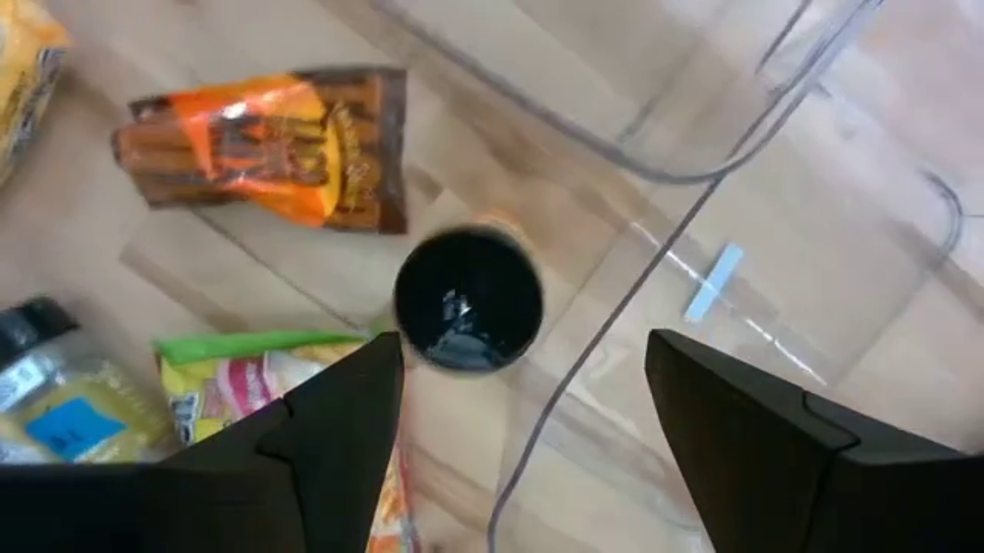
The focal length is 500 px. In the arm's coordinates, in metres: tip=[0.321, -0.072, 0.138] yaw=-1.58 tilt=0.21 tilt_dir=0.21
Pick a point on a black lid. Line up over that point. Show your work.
Black lid: at (36, 321)
Where the gripper would land: (531, 323)
Error right in the image ≈ -0.227 m
Error up in the image ≈ -0.023 m
Image right, in the arm's axes = (cos(yaw), sin(yaw)) = (cos(-1.58), sin(-1.58)) = (-0.009, -1.000)
Image up, in the arm's axes = (-sin(yaw), cos(yaw)) = (1.000, -0.009)
Move = error right * image right + error up * image up = -0.227 * (-0.009, -1.000) + (-0.023) * (1.000, -0.009) = (-0.021, 0.227) m
New position = tip + move = (0.321, -0.072) + (-0.021, 0.227) = (0.300, 0.155) m
Length of the move = sqrt((-0.021)^2 + 0.227^2) = 0.228 m
Lined up before the move (within 0.02 m)? 0.228 >= 0.02, so no
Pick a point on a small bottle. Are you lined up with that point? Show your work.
Small bottle: at (86, 417)
Where the gripper would land: (531, 323)
Error right in the image ≈ -0.197 m
Error up in the image ≈ -0.065 m
Image right, in the arm's axes = (cos(yaw), sin(yaw)) = (cos(-1.58), sin(-1.58)) = (-0.009, -1.000)
Image up, in the arm's axes = (-sin(yaw), cos(yaw)) = (1.000, -0.009)
Move = error right * image right + error up * image up = -0.197 * (-0.009, -1.000) + (-0.065) * (1.000, -0.009) = (-0.063, 0.198) m
New position = tip + move = (0.321, -0.072) + (-0.063, 0.198) = (0.258, 0.126) m
Length of the move = sqrt((-0.063)^2 + 0.198^2) = 0.208 m
Lined up (within 0.02 m)? 0.208 >= 0.02, so no
